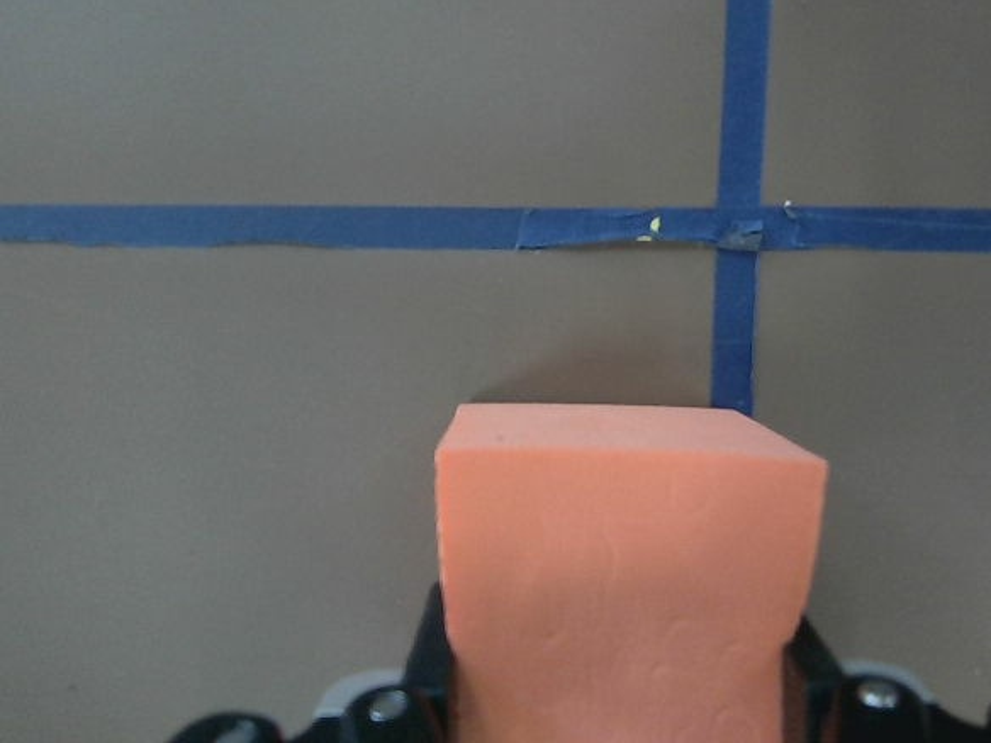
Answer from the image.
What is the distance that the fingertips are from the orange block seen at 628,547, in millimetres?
It's 43 mm.
